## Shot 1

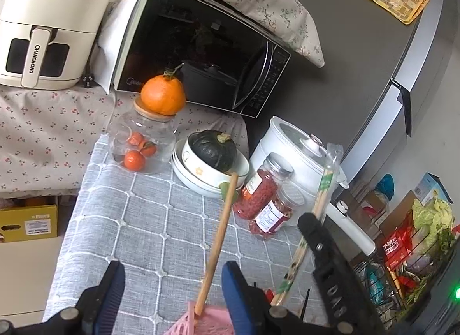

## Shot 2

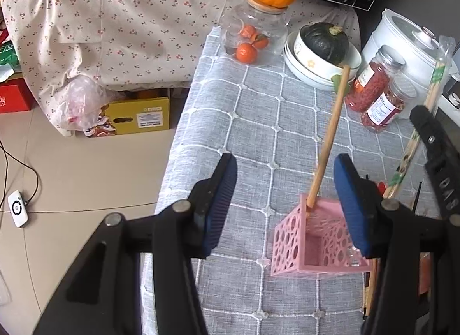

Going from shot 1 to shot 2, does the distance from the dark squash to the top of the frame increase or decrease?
decrease
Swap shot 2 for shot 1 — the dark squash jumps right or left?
left
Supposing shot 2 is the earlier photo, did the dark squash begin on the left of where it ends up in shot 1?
no
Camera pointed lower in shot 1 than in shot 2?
no
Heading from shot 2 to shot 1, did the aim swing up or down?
up
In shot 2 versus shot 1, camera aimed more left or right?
left
